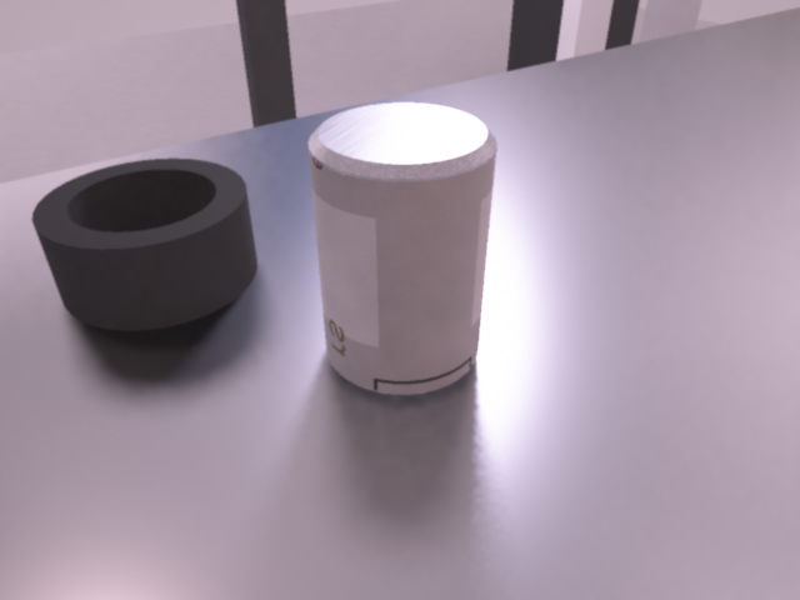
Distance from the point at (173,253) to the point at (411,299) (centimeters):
12.9
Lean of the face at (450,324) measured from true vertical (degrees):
0
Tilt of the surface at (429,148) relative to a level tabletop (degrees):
0
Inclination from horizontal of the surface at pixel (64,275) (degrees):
89
